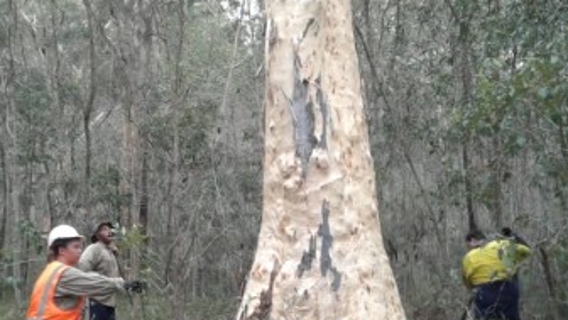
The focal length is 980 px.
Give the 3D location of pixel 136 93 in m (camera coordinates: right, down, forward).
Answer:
(-2.70, -1.20, 17.78)

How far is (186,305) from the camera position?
8470 mm

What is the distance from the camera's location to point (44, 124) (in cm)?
1909

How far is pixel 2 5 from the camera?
19182mm

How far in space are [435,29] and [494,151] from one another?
200 inches

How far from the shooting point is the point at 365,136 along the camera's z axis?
7.53m

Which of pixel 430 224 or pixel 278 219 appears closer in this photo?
pixel 278 219

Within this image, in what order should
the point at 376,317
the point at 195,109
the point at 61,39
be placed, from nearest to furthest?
the point at 376,317 < the point at 195,109 < the point at 61,39

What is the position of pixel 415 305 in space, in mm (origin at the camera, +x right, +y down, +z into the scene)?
(1570, 1744, 11736)

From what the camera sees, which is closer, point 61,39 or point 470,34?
point 470,34

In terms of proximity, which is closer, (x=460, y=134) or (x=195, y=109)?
(x=460, y=134)

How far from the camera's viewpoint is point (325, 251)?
7.08 meters

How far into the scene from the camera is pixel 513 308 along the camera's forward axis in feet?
27.7

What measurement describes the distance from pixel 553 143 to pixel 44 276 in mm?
4042

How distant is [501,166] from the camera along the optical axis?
10080 millimetres

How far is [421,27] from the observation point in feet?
51.6

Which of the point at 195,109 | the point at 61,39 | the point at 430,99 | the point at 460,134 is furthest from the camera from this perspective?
the point at 61,39

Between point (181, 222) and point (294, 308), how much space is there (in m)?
5.59

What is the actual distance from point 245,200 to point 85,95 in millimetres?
5212

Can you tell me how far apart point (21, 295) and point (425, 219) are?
6.13 m

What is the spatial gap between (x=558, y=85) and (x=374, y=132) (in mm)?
9571

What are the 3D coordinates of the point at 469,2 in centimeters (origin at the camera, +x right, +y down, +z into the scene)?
(238, -202, 1266)

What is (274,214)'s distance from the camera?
7274 mm
